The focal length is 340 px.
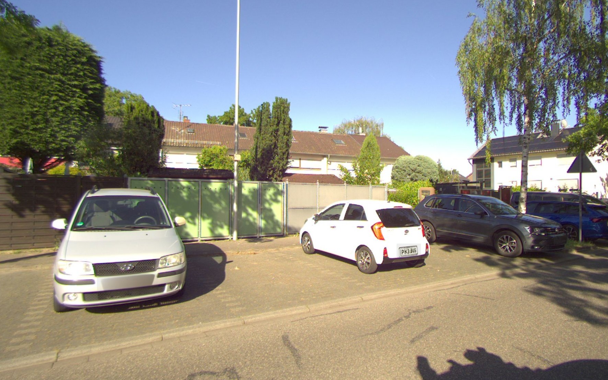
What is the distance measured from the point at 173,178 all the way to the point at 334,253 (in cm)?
616

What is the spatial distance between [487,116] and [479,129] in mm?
838

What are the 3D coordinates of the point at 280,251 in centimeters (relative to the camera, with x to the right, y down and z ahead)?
(-68, 172, 983)

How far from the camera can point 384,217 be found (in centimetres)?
694

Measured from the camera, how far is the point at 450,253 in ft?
32.4

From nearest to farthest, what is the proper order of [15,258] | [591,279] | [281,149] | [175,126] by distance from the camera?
[591,279]
[15,258]
[281,149]
[175,126]

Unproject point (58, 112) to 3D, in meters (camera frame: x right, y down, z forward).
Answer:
(-9.88, -3.01, 13.43)

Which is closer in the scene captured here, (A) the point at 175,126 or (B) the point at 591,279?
(B) the point at 591,279

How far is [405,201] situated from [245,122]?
3994 cm

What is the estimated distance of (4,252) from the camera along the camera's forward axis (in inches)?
319

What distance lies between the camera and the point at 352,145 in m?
36.7

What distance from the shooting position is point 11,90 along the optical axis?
41.0 feet

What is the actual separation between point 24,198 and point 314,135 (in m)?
30.6

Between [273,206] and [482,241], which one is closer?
[482,241]

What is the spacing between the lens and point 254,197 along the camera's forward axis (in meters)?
11.5

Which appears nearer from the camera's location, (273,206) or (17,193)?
(17,193)

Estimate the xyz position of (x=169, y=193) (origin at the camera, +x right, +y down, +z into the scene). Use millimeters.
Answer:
(-4032, 104, 10079)

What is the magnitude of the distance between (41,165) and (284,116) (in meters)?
10.8

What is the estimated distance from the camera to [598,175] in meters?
35.6

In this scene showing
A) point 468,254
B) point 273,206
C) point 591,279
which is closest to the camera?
point 591,279

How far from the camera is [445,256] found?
948 cm

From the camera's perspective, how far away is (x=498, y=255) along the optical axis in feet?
31.6

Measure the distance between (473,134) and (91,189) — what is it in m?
13.4
